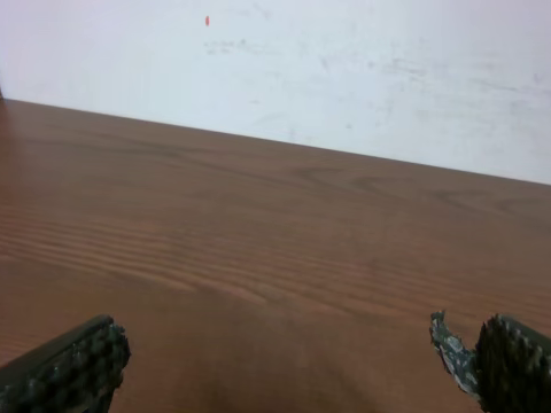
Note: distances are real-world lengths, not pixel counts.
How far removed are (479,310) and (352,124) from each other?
34.8 cm

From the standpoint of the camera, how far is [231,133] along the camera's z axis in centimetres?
62.6

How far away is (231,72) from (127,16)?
6.50 inches

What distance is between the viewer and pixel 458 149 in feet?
1.895

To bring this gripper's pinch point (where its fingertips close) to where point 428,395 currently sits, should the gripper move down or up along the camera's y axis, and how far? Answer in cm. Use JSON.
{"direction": "down", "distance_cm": 10.1}

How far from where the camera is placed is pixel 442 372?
0.272m

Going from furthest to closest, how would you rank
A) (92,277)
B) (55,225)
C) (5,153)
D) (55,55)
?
(55,55) > (5,153) > (55,225) > (92,277)

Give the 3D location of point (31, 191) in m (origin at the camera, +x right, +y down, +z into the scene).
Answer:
(-0.270, -0.017, 0.433)

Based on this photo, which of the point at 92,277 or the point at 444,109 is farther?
the point at 444,109

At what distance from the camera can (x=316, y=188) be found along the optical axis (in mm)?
494

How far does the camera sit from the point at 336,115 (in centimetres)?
58.2

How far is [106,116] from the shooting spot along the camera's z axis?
63.7 centimetres

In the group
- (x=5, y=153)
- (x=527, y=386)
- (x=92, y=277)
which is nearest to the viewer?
(x=527, y=386)

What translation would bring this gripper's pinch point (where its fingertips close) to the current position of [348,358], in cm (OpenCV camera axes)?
(4.9, 8.1, 18.3)

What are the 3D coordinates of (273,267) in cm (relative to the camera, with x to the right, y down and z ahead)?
(-0.1, 5.9, 35.7)

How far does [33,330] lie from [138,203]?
177mm

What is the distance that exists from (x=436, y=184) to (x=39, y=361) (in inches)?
21.72

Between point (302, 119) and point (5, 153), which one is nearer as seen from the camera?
point (5, 153)

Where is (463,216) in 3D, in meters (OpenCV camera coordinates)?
(0.246, 0.013, 0.469)

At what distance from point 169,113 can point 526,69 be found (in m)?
0.546

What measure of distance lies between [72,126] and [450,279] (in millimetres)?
567

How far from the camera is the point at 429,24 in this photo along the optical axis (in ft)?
1.620

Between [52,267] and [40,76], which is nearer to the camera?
[52,267]

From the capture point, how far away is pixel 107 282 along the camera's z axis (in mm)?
325

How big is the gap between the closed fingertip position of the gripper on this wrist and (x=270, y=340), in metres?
0.205

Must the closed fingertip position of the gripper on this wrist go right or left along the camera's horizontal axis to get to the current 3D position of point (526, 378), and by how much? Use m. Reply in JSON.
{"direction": "right", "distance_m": 0.047}

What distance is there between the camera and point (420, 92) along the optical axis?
1.779 ft
